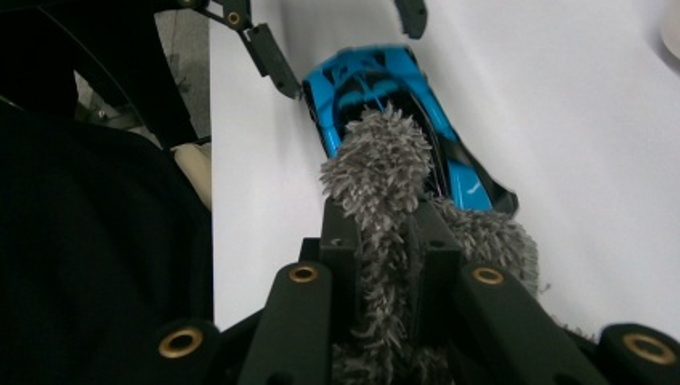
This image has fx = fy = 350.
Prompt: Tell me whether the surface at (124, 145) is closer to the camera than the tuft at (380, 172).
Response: no

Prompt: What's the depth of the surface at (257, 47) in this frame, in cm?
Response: 17.3 cm

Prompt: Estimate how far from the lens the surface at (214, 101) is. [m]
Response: 0.246 m

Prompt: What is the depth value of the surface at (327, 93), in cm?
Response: 19.6 cm

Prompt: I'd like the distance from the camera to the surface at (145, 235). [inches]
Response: 10.6 in

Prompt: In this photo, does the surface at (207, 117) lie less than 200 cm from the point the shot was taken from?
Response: yes

